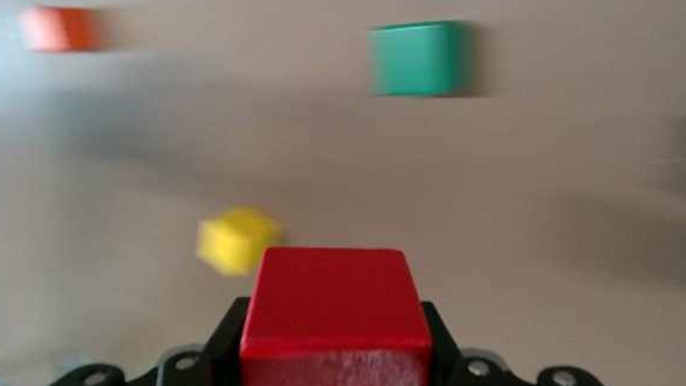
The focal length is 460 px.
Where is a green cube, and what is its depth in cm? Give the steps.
Position in the image: (420, 58)
Edges: (419, 23), (419, 95)
Apparent size = 95 - 23 = 72 px
True size ~ 4.8 cm
Distance = focal length * true size / apparent size = 460 * 4.8 / 72 = 30.7 cm
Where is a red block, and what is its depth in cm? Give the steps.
Position in the image: (336, 341)
Edges: (241, 343), (430, 343)
Apparent size = 430 - 241 = 189 px
True size ~ 4.9 cm
Distance = focal length * true size / apparent size = 460 * 4.9 / 189 = 11.9 cm
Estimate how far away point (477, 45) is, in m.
0.343
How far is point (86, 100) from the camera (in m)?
0.645
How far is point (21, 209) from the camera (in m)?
0.853
